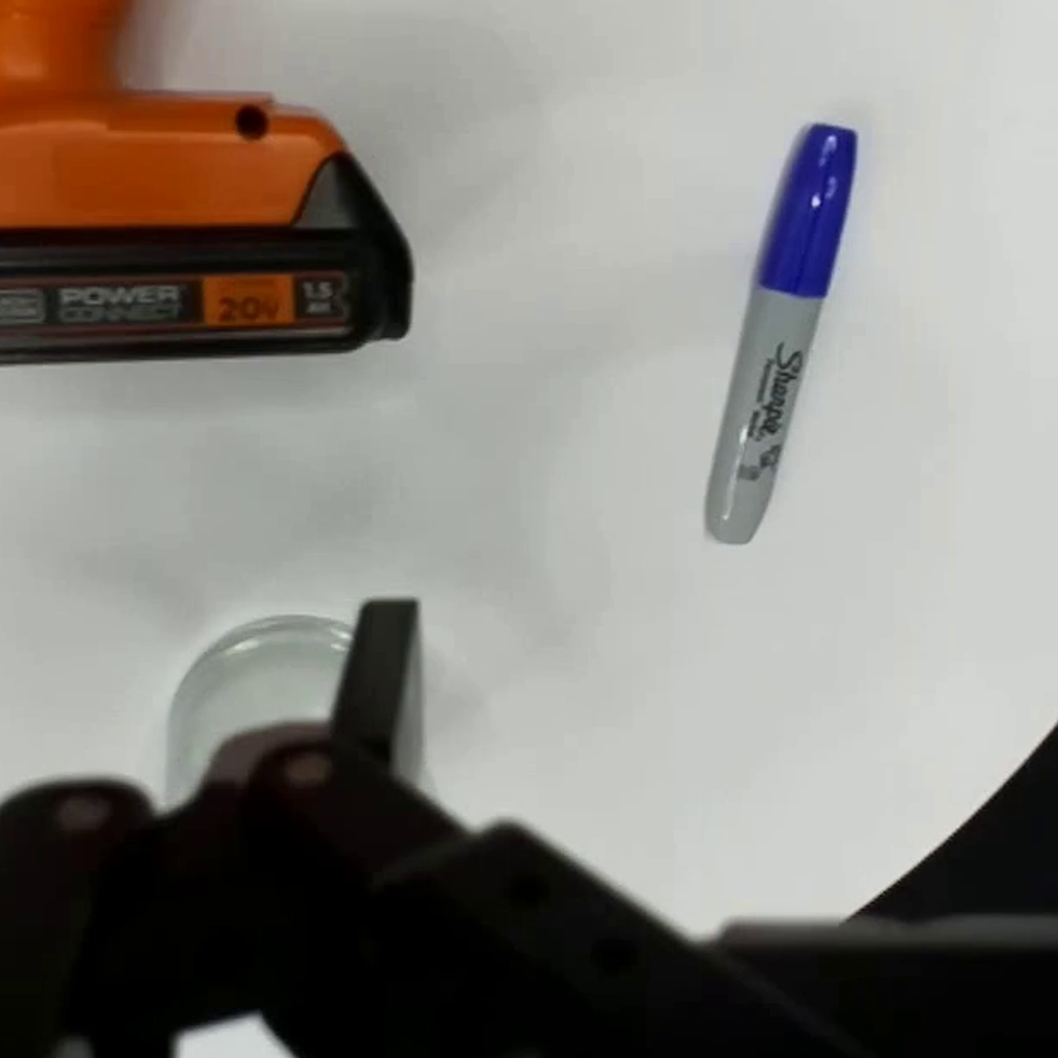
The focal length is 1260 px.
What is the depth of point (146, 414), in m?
0.366
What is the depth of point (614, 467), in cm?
40.8
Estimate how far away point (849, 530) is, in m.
0.437
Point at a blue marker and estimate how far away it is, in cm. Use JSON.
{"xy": [818, 189], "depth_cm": 36.9}
